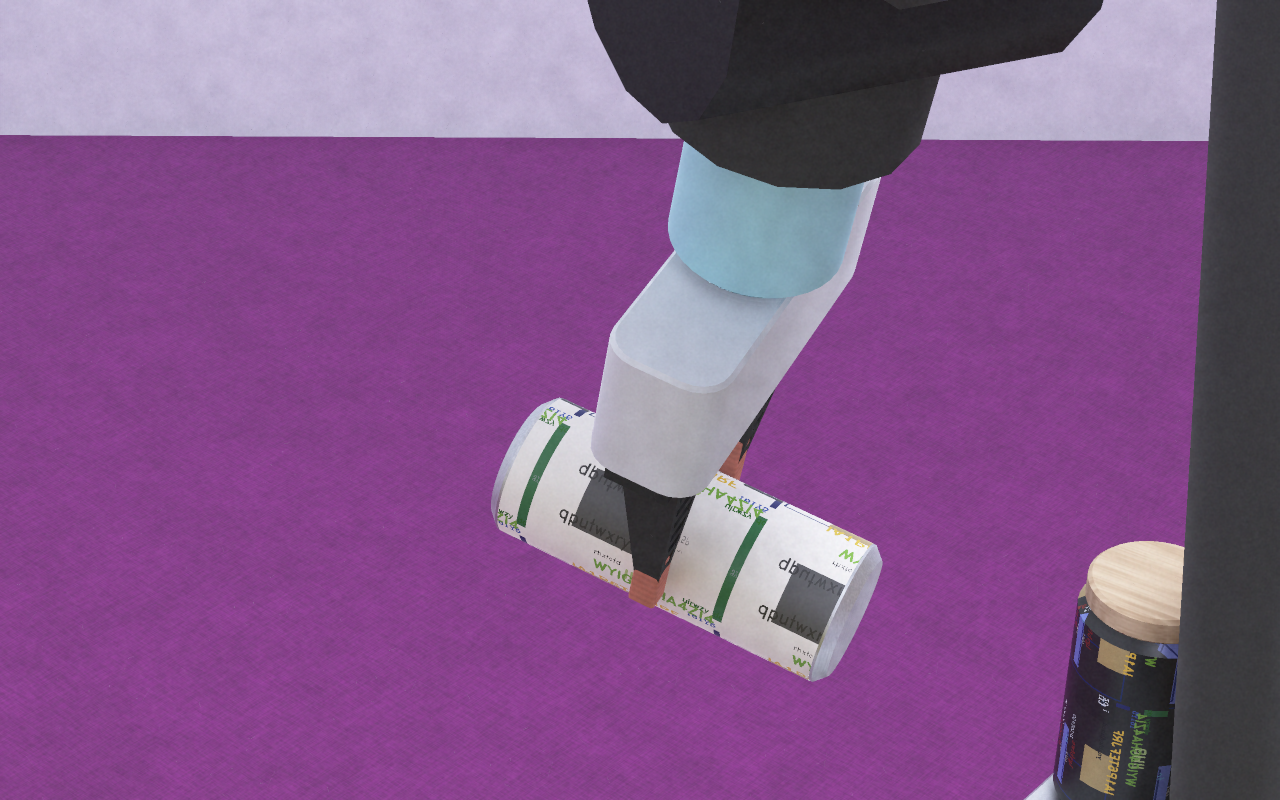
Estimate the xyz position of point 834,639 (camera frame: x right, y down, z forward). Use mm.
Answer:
(66, 82, 781)

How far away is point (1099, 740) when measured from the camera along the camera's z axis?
1.187 metres

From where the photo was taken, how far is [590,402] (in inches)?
115.83

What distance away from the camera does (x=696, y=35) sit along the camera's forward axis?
592 millimetres

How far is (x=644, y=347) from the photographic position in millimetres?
677

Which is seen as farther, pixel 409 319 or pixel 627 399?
pixel 409 319

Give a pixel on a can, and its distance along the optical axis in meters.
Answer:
(720, 557), 0.787 meters

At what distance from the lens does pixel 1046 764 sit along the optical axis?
235.0 cm

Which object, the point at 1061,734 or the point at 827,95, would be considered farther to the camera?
the point at 1061,734

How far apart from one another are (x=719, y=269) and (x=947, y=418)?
2.261 m

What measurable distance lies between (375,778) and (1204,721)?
6.276ft

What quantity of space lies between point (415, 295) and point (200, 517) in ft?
1.923

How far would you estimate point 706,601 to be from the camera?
791mm

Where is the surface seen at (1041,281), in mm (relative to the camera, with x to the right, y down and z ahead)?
(568, -168, 3236)

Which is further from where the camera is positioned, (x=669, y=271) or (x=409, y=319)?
(x=409, y=319)

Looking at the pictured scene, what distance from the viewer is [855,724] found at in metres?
2.401

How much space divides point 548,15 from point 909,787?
5.256ft

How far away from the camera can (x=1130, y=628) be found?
3.763 ft
